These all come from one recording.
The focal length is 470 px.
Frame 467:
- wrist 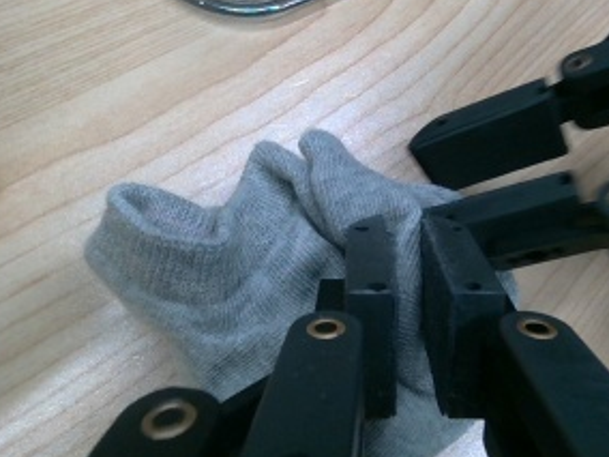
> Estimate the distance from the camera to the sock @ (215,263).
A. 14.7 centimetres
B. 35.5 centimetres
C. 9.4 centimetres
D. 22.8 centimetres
C
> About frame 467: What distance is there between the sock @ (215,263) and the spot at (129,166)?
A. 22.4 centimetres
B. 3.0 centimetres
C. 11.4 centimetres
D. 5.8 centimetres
D
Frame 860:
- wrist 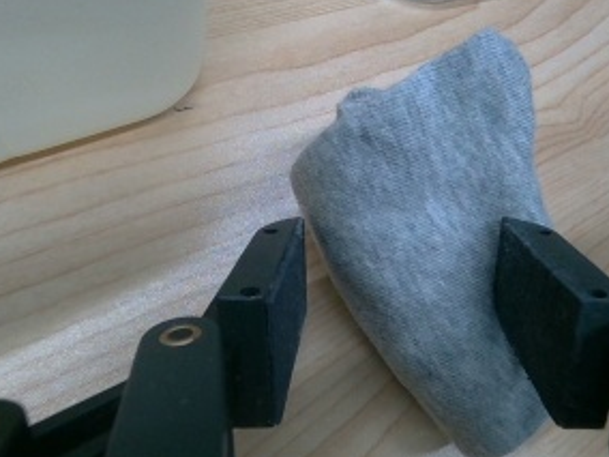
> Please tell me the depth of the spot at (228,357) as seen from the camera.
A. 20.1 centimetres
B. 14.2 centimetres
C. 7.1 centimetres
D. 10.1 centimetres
C
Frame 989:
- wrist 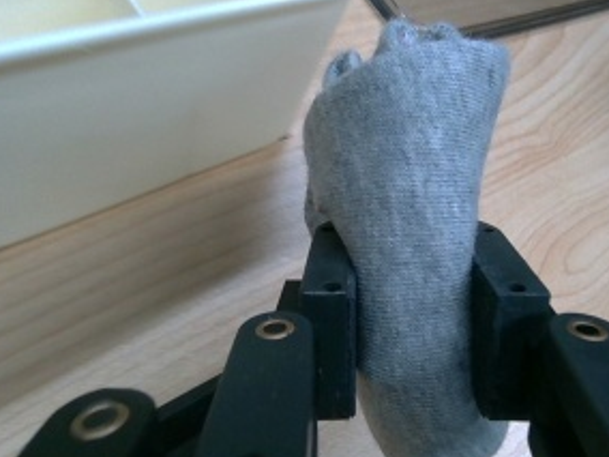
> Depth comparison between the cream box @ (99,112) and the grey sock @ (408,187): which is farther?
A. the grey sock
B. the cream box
B
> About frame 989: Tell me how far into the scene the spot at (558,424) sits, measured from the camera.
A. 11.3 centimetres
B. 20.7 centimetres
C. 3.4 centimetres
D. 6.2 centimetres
D
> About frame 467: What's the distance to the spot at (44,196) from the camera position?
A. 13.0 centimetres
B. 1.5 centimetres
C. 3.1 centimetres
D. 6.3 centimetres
A
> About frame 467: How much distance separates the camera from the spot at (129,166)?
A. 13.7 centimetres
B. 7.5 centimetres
A
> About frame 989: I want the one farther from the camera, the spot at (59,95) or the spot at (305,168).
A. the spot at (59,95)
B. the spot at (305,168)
B
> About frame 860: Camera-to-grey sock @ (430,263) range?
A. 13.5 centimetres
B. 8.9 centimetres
B
